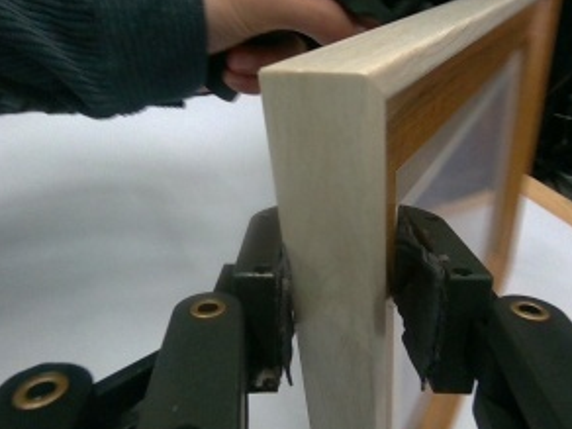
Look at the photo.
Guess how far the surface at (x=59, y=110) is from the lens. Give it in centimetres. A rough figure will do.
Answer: 21
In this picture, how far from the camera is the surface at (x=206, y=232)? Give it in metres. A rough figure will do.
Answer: 0.33
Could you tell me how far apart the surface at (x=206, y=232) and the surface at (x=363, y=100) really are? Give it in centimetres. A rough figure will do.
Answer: 27
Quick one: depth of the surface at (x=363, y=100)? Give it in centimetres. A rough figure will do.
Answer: 7
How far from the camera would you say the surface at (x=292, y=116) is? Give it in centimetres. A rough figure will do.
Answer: 7
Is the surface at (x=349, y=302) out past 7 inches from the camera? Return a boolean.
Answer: False
